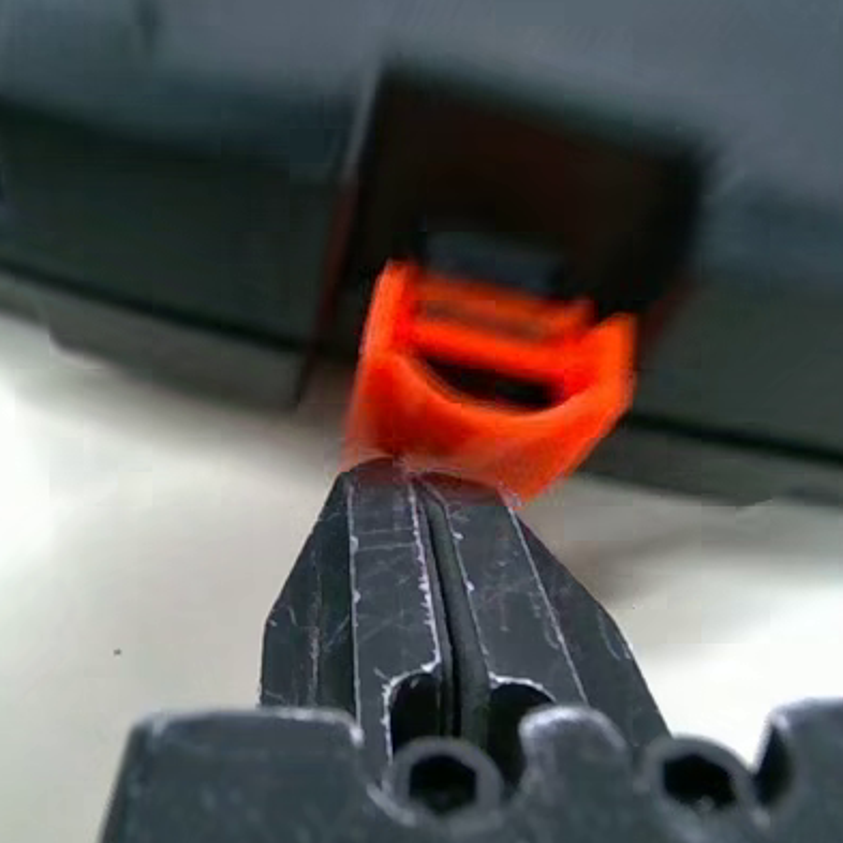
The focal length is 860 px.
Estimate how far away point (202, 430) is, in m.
0.119
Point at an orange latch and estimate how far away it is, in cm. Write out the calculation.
Location: (432, 322)
Edges: (361, 359), (621, 413)
Apparent size = sqrt((621 - 361)^2 + (413 - 359)^2) = 266 px
Physical size ≈ 2.5 cm
Distance = focal length * physical size / apparent size = 860 * 2.5 / 266 = 8.1 cm
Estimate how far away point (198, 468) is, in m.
0.117
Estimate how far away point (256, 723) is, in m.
0.054
